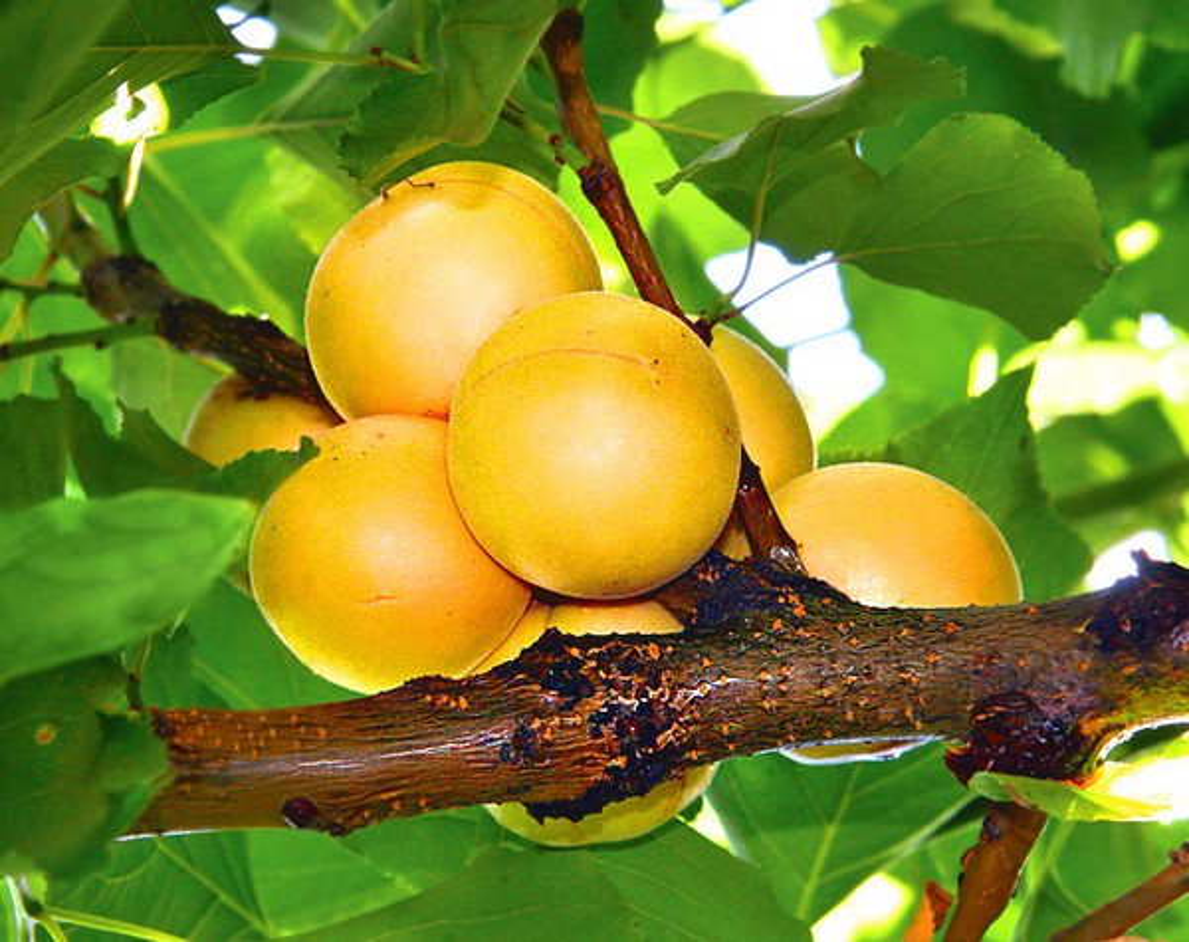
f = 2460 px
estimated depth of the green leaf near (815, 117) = 15 inches
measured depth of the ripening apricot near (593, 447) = 13 inches
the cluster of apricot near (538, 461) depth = 13 inches
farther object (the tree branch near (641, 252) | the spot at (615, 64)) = The spot at (615, 64)
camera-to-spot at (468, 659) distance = 14 inches
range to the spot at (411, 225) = 15 inches
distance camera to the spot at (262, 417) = 16 inches
